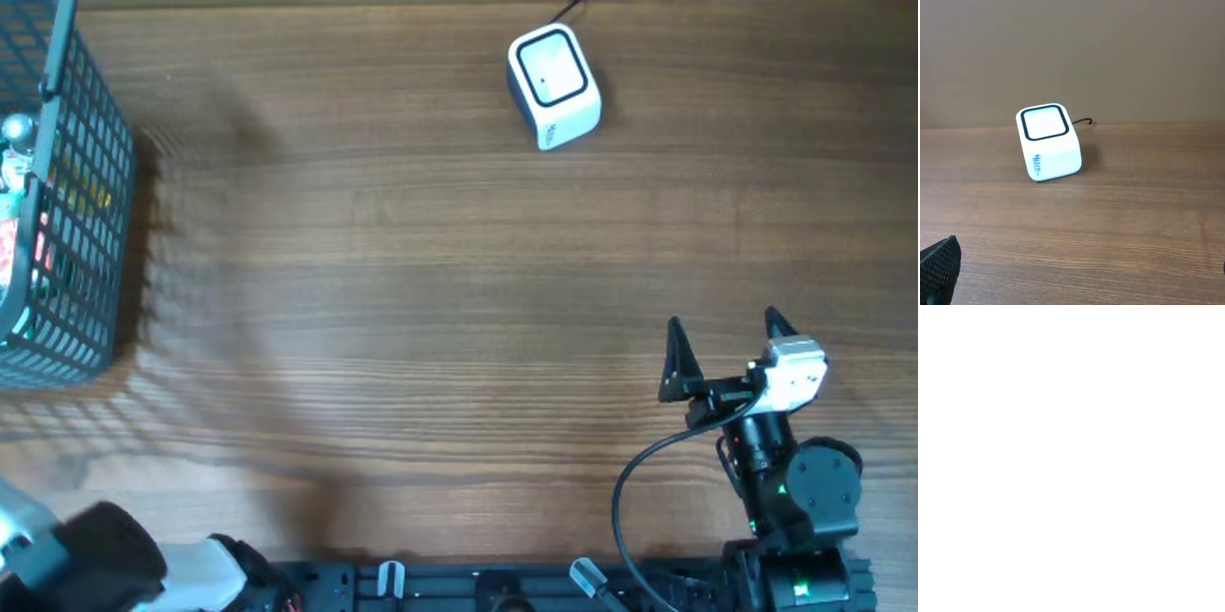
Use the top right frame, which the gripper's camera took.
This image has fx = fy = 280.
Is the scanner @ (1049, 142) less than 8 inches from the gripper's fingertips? no
